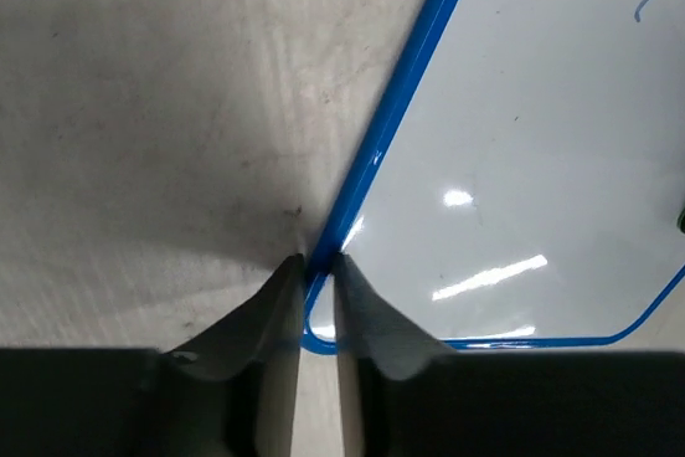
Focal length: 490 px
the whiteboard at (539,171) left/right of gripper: Right
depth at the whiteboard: 158 mm
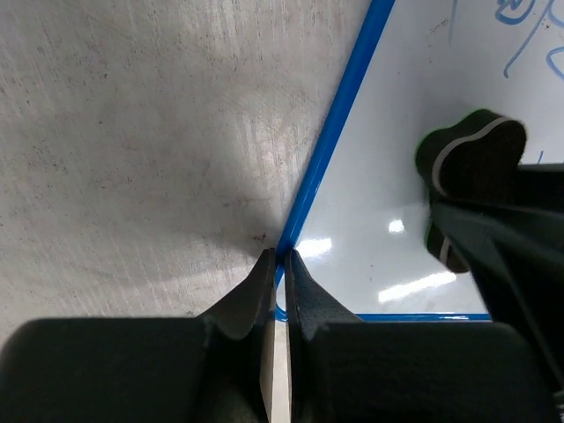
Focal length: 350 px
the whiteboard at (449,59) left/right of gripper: Right
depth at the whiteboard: 125 mm
